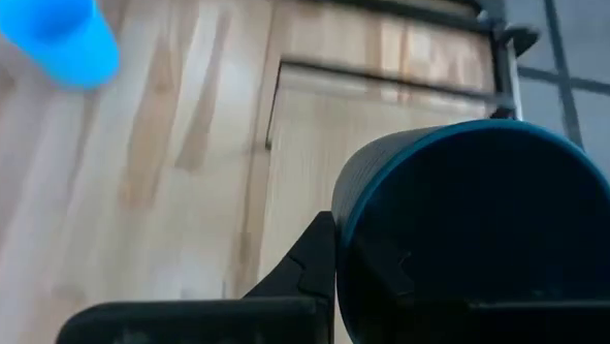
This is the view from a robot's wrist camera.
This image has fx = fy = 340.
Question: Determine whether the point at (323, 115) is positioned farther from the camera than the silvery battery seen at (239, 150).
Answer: I can't tell, because I don't see any silvery battery.

Question: Compute the norm of the vector from the dark navy cup seen at (479, 233) to the point at (371, 259). Give it in cm.
Answer: 7.8 cm

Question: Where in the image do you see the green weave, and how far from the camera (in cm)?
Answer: I can't spot any green weave.

Question: camera to the point at (570, 120) longer than camera to the point at (491, 47)?
Answer: yes

Question: which one is more distant the point at (475, 286) or the point at (215, 255)
Answer: the point at (215, 255)

